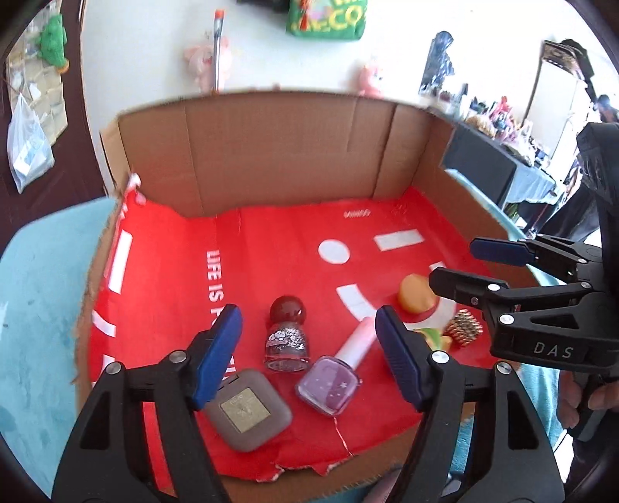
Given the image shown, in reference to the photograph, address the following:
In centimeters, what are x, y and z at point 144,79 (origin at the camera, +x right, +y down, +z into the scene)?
(-72.5, -74.4, 67.4)

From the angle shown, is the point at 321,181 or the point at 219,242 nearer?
the point at 219,242

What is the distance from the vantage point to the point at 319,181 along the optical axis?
269 mm

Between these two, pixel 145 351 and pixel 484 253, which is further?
pixel 484 253

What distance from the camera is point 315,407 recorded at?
0.415ft

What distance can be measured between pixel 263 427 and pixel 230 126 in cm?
23.7

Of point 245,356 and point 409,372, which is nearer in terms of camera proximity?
point 409,372

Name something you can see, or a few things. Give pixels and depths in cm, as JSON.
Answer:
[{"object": "cardboard box", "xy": [271, 147], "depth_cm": 22.2}]

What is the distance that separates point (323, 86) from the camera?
3.117 feet

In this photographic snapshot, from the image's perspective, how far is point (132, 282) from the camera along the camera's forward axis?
152mm

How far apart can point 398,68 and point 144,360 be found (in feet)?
4.645

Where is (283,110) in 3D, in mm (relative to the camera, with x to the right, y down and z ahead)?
(-22, -127, 196)

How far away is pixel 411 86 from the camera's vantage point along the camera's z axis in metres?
1.011

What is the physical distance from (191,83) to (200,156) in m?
0.948

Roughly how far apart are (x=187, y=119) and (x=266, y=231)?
0.137 metres

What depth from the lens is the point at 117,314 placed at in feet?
0.417

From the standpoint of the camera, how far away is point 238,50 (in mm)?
722

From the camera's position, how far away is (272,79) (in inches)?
34.33
